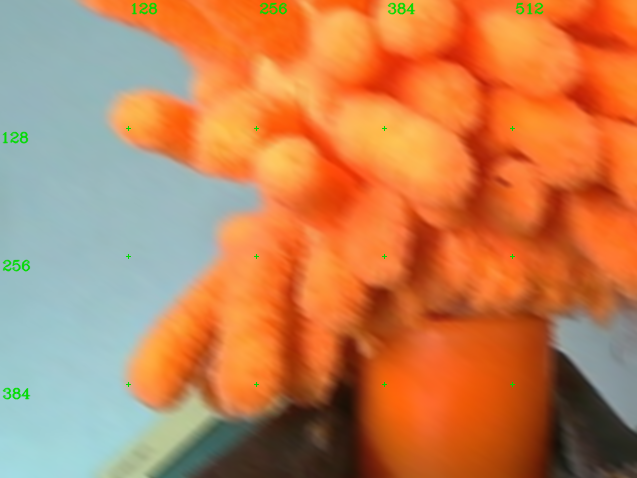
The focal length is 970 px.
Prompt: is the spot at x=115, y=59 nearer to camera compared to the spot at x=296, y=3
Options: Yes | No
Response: No

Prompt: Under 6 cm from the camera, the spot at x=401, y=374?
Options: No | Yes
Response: No

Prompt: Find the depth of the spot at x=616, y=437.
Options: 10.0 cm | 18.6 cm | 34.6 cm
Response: 10.0 cm

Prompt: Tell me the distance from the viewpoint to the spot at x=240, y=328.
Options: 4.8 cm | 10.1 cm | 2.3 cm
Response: 10.1 cm

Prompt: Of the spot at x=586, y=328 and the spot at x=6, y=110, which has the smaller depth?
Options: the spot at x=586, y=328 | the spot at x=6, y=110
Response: the spot at x=586, y=328

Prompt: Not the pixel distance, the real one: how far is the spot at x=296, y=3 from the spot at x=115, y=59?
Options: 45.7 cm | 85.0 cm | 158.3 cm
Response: 45.7 cm

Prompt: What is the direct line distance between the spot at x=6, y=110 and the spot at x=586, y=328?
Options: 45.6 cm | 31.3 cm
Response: 31.3 cm

